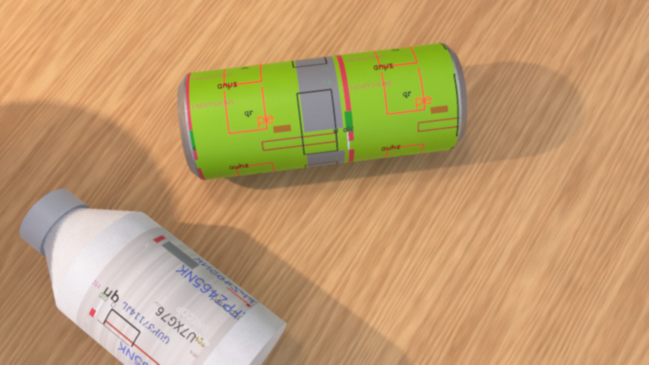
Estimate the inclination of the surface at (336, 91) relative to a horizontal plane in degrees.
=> 3 deg
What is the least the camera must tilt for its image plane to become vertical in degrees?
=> 74 deg
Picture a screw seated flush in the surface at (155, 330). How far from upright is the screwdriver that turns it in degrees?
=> 14 deg
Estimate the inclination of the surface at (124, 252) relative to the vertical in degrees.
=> 70 deg
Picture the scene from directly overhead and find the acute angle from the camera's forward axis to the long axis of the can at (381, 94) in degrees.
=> 82 deg
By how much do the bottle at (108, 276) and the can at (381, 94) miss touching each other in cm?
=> 3 centimeters
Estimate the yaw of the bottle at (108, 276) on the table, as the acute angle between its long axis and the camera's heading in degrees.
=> 54 deg
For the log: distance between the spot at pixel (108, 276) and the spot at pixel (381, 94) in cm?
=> 14 centimeters
